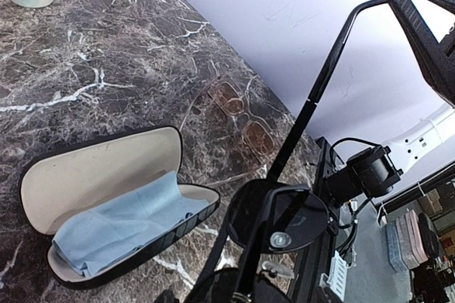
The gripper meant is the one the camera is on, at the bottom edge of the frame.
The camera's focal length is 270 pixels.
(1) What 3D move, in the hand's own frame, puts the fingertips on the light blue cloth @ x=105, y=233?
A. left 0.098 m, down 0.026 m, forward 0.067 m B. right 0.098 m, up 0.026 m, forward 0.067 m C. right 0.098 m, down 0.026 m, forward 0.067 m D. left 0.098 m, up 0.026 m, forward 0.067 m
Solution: A
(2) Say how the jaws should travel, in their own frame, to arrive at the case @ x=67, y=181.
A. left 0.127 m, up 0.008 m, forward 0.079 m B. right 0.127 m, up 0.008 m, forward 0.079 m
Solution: A
